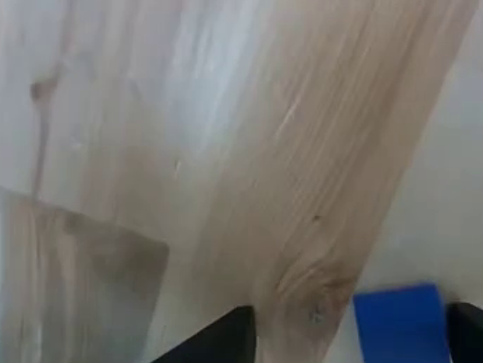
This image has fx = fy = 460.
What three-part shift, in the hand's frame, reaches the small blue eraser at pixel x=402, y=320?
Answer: Right: 1 cm; up: 0 cm; back: 1 cm
